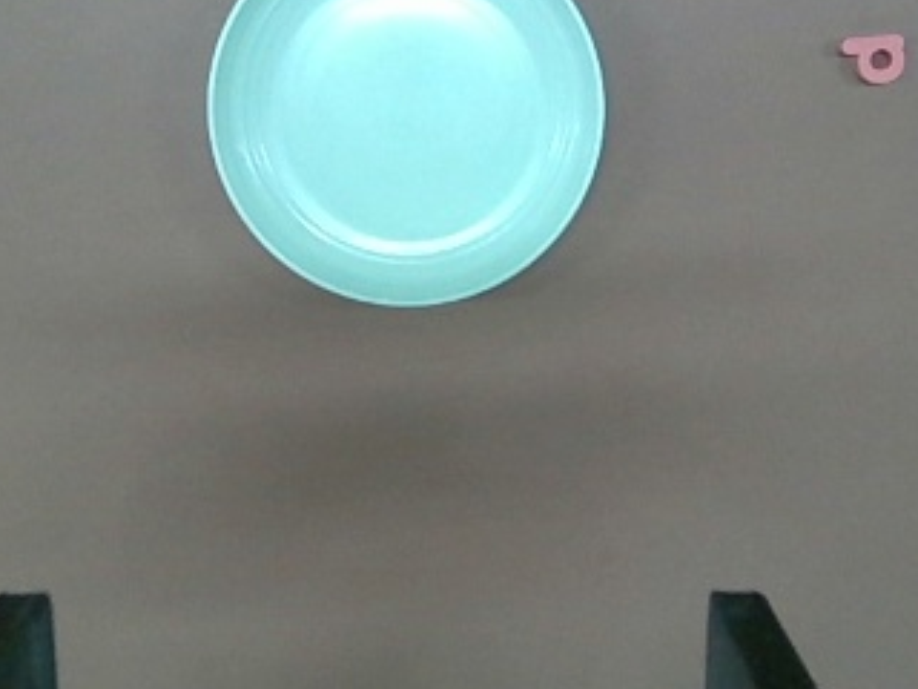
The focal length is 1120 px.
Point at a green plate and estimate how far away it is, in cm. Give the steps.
Position in the image: (403, 78)
Edges: (210, 109), (603, 109)
Size in pixels = 603 - 210 = 393 px
Physical size ≈ 19.5 cm
Distance from the camera = focal length × physical size / size in pixels = 1120 × 19.5 / 393 = 55.6 cm
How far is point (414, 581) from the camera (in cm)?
61.8
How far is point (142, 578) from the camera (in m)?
0.617
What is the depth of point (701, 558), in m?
0.618
